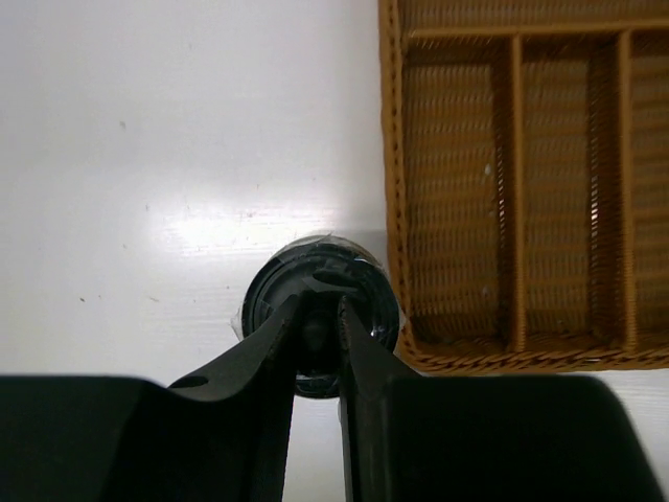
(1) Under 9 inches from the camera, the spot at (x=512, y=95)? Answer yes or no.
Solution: No.
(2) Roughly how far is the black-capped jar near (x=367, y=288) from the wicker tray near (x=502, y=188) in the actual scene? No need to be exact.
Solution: 10 inches.
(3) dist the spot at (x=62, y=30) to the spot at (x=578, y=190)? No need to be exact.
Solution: 20 inches.
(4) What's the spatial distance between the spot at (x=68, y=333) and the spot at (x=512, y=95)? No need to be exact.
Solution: 18 inches.
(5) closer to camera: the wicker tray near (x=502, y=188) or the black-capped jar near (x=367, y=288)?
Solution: The black-capped jar.
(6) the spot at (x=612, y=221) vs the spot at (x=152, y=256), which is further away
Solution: The spot at (x=152, y=256).
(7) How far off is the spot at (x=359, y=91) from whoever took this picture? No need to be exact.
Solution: 15 inches.
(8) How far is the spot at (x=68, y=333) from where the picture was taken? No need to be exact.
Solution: 16 inches.
